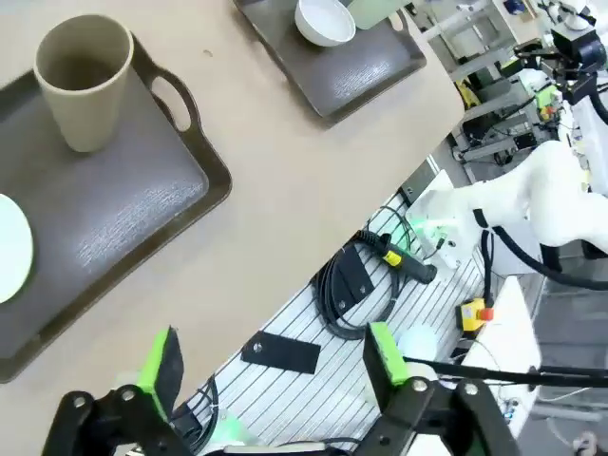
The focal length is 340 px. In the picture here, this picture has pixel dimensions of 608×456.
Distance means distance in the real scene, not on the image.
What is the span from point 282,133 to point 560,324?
343.0 cm

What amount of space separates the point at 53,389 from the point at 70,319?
9.7 cm

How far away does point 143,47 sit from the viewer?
1.301 ft

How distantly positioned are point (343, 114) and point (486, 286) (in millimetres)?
715

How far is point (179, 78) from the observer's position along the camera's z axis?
388 millimetres

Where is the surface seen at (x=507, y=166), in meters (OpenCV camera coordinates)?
(1.917, -0.622, 2.693)

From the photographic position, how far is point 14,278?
0.830 ft

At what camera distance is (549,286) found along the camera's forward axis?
115.79 inches

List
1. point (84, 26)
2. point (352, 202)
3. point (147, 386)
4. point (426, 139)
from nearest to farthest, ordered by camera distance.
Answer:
point (147, 386) → point (84, 26) → point (352, 202) → point (426, 139)

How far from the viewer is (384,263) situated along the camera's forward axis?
0.76 metres

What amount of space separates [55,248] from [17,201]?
0.07 m

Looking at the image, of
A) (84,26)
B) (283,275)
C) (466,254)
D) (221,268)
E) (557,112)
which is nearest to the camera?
(84,26)

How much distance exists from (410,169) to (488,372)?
0.40 metres

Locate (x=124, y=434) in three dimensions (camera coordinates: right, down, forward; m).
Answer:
(-0.054, 0.063, 0.087)

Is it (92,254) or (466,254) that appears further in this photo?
(466,254)

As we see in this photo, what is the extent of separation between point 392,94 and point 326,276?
0.39 m

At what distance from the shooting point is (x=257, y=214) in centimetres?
46.0

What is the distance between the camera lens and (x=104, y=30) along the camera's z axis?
234 millimetres

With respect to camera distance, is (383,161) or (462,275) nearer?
(383,161)

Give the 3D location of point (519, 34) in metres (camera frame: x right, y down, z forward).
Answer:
(1.220, -1.101, 1.380)

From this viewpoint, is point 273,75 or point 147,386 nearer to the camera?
point 147,386

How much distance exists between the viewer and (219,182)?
0.42 meters

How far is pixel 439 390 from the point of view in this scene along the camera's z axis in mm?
97
